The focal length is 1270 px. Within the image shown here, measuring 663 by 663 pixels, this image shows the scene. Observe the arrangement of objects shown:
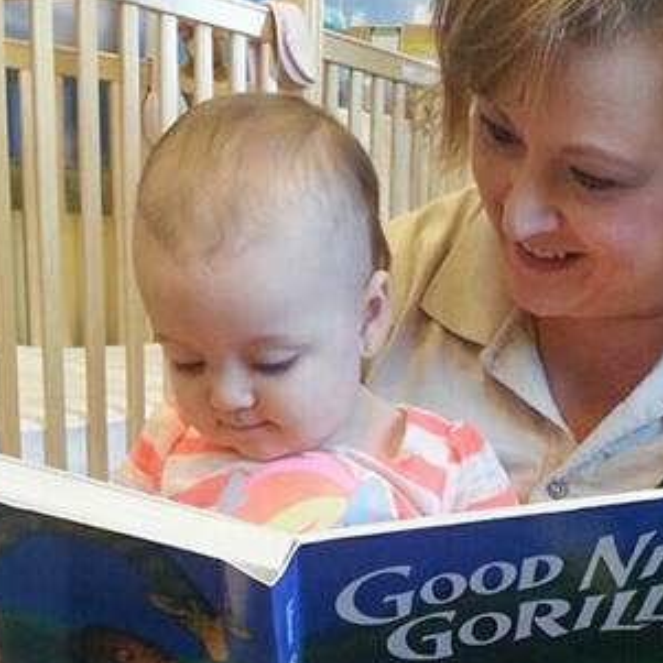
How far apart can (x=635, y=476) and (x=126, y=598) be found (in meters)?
0.39

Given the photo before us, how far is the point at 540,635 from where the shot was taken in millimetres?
522

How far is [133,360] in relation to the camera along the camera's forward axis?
72.5 inches

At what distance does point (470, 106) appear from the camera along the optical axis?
0.81m

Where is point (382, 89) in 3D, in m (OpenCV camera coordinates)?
(0.10, -0.47, 2.53)

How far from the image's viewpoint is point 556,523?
0.47 metres

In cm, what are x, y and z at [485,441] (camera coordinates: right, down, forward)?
(9, 7, 77)

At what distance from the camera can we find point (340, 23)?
2.92 meters

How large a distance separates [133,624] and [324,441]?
0.24m

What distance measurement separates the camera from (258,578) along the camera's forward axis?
43cm

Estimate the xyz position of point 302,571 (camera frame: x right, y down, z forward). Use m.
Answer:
(-0.01, 0.09, 0.46)

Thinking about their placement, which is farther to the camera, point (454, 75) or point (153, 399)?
point (153, 399)

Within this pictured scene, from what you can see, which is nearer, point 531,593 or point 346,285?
point 531,593

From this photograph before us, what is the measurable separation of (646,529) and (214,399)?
0.91 ft

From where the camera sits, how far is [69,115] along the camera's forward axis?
278 centimetres

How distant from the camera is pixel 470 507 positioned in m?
0.72

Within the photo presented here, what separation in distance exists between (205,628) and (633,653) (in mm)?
198

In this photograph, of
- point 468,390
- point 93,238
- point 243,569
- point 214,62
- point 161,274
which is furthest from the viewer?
point 214,62

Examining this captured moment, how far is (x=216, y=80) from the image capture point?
89.5 inches

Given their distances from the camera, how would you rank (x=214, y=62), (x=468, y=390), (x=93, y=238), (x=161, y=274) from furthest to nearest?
(x=214, y=62)
(x=93, y=238)
(x=468, y=390)
(x=161, y=274)

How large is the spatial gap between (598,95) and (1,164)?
3.57 ft

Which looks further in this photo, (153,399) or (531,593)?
(153,399)

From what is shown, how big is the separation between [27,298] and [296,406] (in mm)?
1934
